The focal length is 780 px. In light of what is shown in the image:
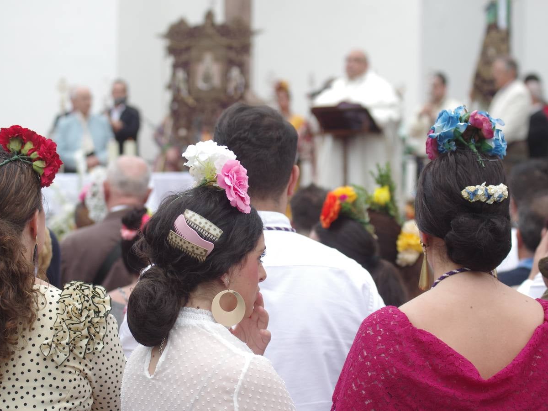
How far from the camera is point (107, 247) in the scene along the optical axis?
3.98 metres

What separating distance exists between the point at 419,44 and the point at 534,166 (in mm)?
10799

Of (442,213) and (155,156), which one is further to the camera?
(155,156)

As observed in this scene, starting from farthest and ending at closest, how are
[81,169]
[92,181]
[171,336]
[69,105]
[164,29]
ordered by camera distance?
1. [164,29]
2. [69,105]
3. [81,169]
4. [92,181]
5. [171,336]

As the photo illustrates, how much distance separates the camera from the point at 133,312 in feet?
5.56

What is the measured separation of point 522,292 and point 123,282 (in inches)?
74.9

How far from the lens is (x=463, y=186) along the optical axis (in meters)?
1.82

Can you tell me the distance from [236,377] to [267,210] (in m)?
0.93

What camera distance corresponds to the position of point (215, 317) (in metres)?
1.71

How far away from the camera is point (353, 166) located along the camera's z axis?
8.18 m

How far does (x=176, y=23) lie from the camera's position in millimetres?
13629

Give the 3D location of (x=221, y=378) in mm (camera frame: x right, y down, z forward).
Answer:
(-109, 356, 1602)

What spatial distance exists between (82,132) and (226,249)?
340 inches

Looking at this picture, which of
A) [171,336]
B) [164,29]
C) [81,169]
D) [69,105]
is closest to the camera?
[171,336]

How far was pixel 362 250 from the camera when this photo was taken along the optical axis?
3.14 meters

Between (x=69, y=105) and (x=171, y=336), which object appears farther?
(x=69, y=105)

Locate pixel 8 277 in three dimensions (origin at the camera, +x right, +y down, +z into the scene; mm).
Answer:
(-601, 163, 1756)

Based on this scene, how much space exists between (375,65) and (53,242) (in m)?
13.3

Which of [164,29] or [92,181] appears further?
[164,29]

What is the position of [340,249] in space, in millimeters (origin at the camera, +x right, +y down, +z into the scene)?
(270, 176, 3152)

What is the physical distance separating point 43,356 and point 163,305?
0.34 m

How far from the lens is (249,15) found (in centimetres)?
1597

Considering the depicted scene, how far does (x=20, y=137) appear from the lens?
197cm
